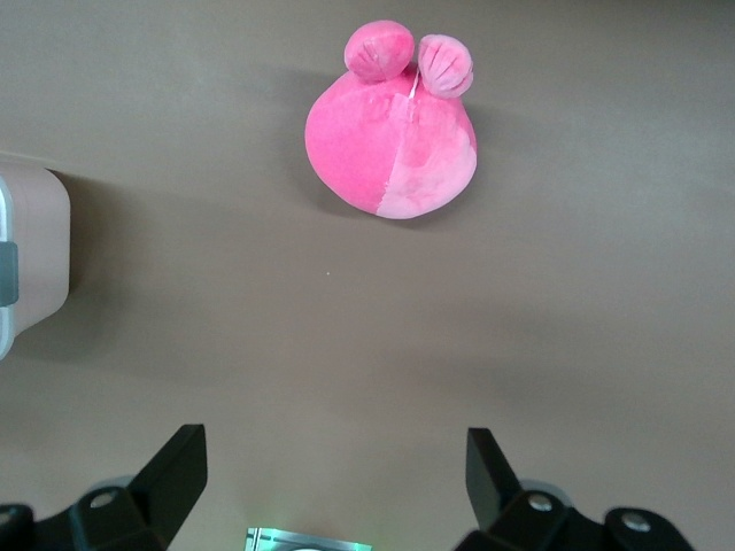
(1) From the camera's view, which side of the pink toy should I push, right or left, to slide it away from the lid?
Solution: left
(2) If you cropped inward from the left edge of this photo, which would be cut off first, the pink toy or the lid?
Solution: the lid
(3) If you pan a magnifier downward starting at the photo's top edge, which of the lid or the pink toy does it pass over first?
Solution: the pink toy
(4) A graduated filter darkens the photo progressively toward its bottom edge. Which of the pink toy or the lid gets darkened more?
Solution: the lid
